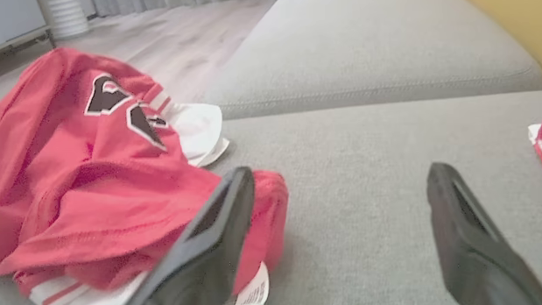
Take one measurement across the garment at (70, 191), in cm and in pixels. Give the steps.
Real span ≈ 19.3 cm
Opposite edges: (4, 275), (156, 83)
Span in pixels = √((156 - 4)² + (275 - 83)²) = 245 px
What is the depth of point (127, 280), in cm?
24.0
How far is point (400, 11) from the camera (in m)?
0.88
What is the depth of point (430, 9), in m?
0.88
